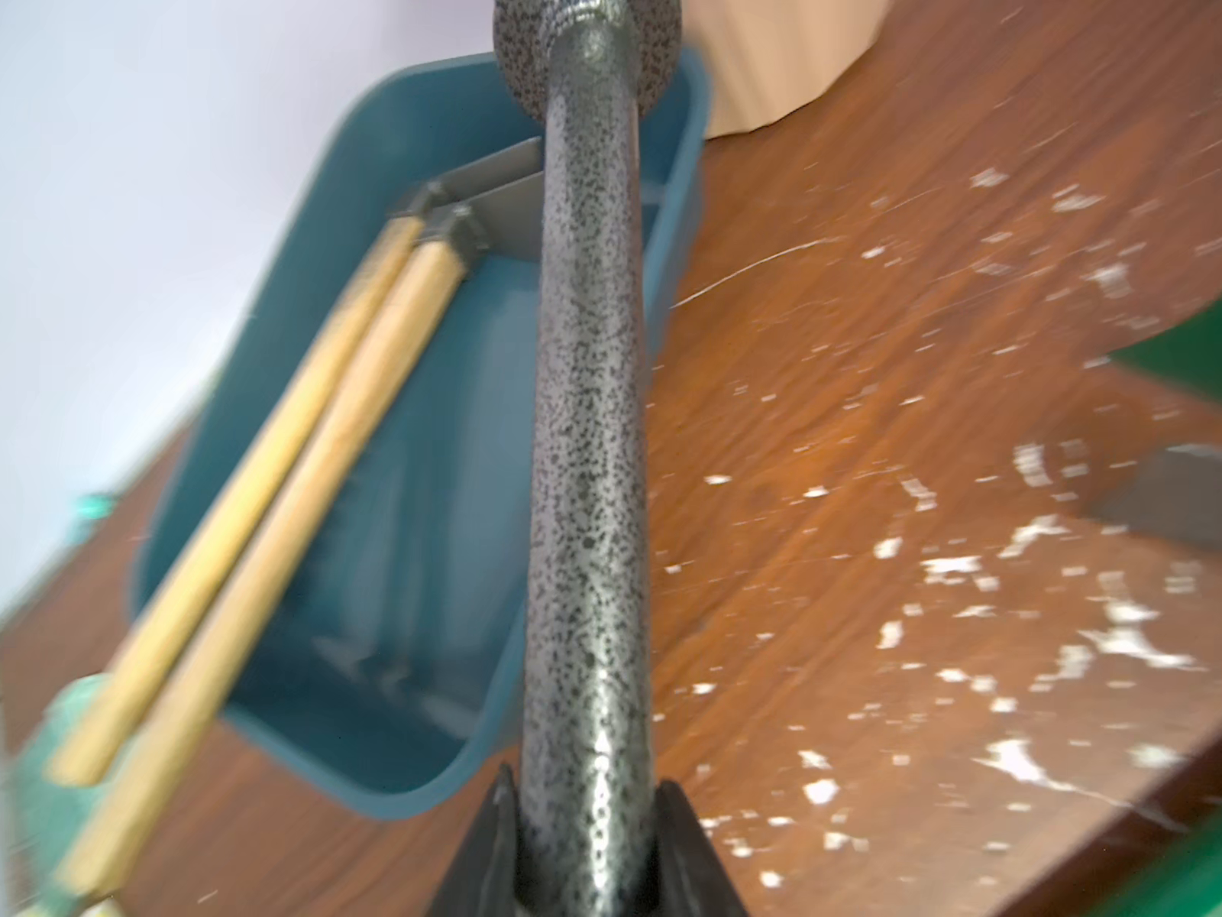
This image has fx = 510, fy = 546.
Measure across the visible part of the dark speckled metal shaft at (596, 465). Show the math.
Actual size ≈ 2.1 cm
Opposite edges: (533, 465), (644, 466)
Apparent size = √((644 − 533)² + (466 − 465)²) = 111 px
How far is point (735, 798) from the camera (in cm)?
21.1
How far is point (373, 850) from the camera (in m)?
0.265
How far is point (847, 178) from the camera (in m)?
0.276
